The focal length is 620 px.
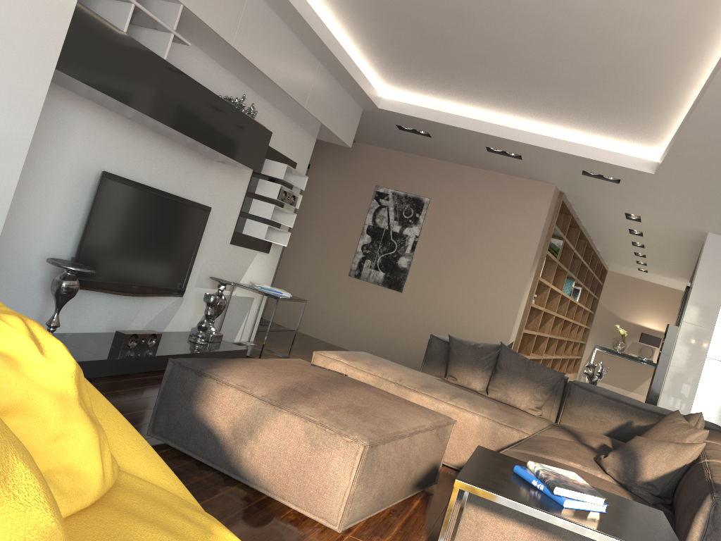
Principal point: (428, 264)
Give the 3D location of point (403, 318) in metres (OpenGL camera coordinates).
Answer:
(-0.29, -0.63, -7.28)

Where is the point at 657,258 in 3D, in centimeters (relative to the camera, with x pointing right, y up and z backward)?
(362, 10, -981)

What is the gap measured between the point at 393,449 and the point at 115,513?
151 cm

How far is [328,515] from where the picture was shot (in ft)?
7.75

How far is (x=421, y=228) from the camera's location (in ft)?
24.1

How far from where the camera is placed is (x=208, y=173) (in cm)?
465

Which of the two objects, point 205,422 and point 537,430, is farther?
point 537,430

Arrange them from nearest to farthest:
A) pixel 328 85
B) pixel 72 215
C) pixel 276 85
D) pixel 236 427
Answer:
pixel 236 427 → pixel 72 215 → pixel 276 85 → pixel 328 85

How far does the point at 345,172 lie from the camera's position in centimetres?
785

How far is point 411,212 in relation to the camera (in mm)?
7409

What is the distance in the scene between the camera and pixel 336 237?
25.5ft

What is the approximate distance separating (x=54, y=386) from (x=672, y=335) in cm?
425

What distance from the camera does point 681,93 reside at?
4.01 meters

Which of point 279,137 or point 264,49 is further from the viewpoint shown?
point 279,137

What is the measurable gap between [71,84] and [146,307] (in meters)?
1.81

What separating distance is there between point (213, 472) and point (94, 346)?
152 centimetres

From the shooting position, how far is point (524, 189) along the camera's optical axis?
22.9 ft

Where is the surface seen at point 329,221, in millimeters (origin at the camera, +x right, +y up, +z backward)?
(-1257, 541, -7830)

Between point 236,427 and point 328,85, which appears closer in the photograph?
point 236,427

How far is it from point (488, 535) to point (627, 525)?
70cm

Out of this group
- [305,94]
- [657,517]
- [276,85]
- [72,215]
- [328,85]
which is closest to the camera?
[657,517]

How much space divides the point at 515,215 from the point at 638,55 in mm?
3393

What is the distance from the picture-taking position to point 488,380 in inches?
167
